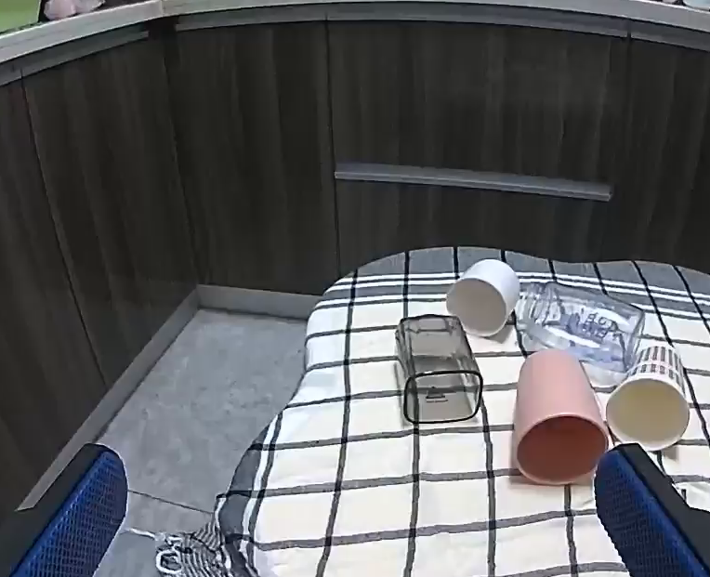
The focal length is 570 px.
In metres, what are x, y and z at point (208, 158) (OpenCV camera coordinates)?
(-0.341, -0.302, 1.275)

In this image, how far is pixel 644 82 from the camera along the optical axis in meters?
0.956

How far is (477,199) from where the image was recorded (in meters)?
1.174

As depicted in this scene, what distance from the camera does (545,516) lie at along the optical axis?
390 mm

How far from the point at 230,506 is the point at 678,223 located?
1.080 m

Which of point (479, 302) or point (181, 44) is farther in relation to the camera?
point (181, 44)

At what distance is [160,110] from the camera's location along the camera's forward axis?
46.65 inches

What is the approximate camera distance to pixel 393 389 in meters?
0.525

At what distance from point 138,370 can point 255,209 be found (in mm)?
466

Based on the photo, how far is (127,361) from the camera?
3.897ft

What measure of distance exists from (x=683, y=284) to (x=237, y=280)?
1063mm

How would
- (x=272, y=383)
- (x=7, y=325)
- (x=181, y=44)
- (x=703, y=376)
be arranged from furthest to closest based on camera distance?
(x=272, y=383) → (x=181, y=44) → (x=7, y=325) → (x=703, y=376)

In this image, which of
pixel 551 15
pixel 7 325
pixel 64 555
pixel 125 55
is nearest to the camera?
pixel 64 555

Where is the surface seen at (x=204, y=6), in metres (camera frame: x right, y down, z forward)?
(-0.315, -0.591, 1.063)

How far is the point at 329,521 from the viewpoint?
39.7 centimetres

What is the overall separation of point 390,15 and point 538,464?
0.897 m

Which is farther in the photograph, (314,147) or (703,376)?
(314,147)

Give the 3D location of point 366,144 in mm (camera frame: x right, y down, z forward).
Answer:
(24, -301, 1170)

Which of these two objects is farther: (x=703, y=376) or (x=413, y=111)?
(x=413, y=111)

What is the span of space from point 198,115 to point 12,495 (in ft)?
2.914

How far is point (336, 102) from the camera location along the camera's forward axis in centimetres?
113.8

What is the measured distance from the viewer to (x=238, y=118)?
1.207 meters

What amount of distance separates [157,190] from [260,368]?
479 millimetres
